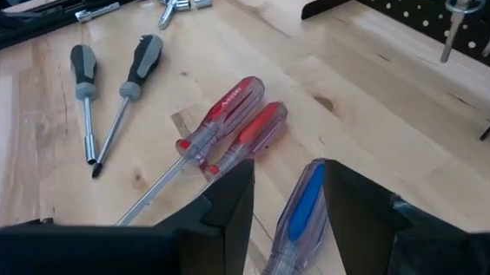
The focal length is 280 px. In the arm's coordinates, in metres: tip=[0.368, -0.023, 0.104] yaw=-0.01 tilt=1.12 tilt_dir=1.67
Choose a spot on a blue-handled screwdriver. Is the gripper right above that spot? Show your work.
Blue-handled screwdriver: at (301, 206)
Spot straight below the gripper: (309, 245)
Offset right in the picture: about -0.002 m
Offset up in the picture: about 0.024 m
Picture right, in the arm's axes = (cos(yaw), sin(yaw)) = (cos(-0.01), sin(-0.01)) = (1.000, -0.010)
Picture up, in the arm's axes = (-sin(yaw), cos(yaw)) = (0.010, 1.000)
Move = offset right * picture right + offset up * picture up = -0.002 * (1.000, -0.010) + 0.024 * (0.010, 1.000) = (-0.002, 0.024) m
Target = tip + move = (0.368, -0.023) + (-0.002, 0.024) = (0.366, 0.001) m
Distance to move = sqrt((-0.002)^2 + 0.024^2) = 0.024 m
Lined up (within 0.02 m)? 0.024 >= 0.02, so no
